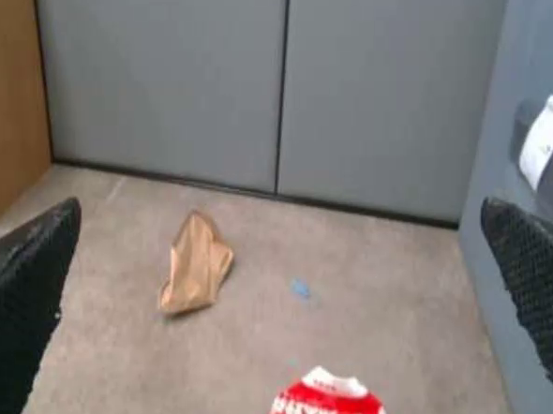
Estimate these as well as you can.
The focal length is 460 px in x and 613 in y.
What's the real length of the tan paper bag, longest dimension? Report lengths in mm. Digits only.
191

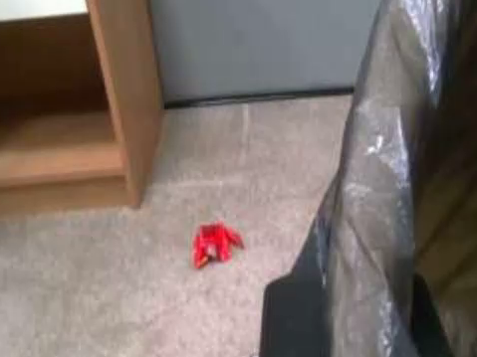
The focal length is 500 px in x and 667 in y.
What's the real length of the small red wrapper, longest dimension? Report lengths in mm. Digits only.
85

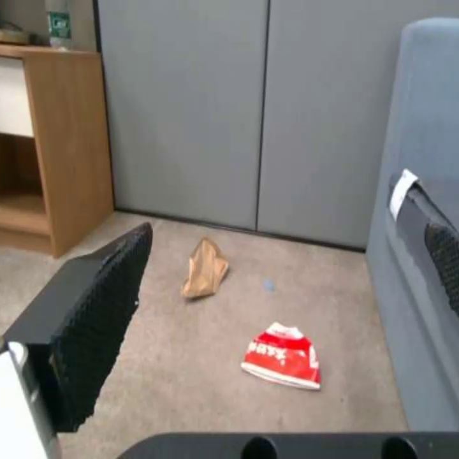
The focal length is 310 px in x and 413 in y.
What's the real length of the red-and-white packet, longest dimension? Report lengths in mm. Digits only.
160

